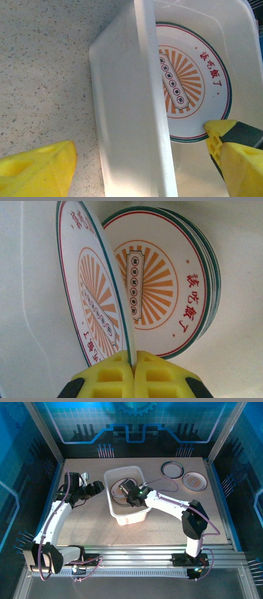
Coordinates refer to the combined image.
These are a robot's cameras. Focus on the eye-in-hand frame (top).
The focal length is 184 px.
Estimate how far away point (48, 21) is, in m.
0.267
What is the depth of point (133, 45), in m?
0.179
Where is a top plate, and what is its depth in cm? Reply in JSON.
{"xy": [192, 80], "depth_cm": 27.5}
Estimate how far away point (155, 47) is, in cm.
14.8
